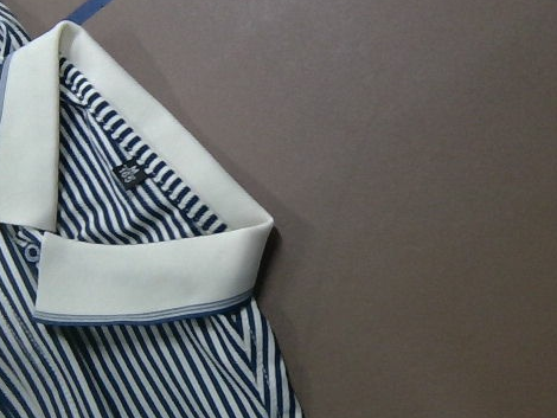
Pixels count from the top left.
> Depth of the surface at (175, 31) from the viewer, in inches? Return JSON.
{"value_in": 12.0}
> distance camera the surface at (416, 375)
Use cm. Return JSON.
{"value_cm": 26.3}
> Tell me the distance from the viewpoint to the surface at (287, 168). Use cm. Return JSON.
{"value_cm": 28.5}
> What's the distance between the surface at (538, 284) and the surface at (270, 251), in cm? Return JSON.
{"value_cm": 12.9}
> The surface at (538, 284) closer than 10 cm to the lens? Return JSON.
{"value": false}
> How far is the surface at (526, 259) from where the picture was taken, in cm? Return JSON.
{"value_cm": 26.0}
